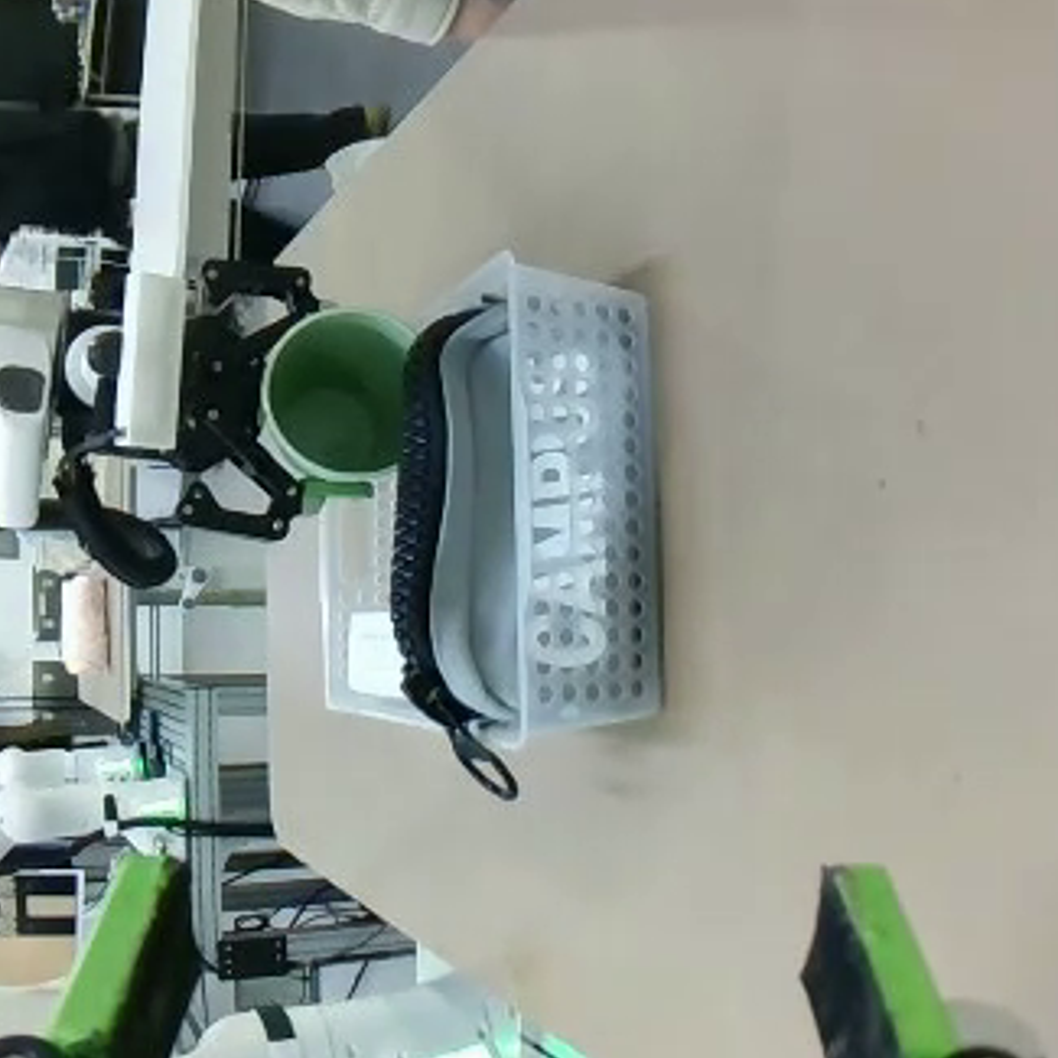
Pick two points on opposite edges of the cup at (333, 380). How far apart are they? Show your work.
Real size: about 10.2 cm
Edge pixels: (320, 504), (342, 310)
Apparent size = sqrt((342 - 320)^2 + (504 - 310)^2) = 195 px
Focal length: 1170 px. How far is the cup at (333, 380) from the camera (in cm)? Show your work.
Depth = focal length * real size / apparent size = 1170 * 10.2 / 195 = 61.2 cm
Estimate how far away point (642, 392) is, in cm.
52.3
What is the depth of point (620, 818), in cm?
54.3
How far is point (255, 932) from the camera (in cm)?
222.3
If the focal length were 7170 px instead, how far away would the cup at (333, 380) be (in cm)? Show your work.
Depth = focal length * real size / apparent size = 7170 * 10.2 / 195 = 375.0 cm
